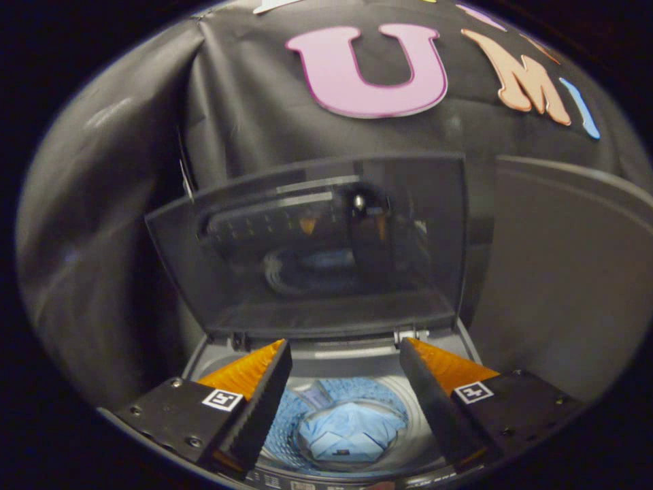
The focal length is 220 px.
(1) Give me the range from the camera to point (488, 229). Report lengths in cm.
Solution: 36
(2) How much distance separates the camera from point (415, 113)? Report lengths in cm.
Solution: 29
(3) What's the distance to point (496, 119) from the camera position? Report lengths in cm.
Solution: 26
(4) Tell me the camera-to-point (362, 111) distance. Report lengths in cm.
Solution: 30
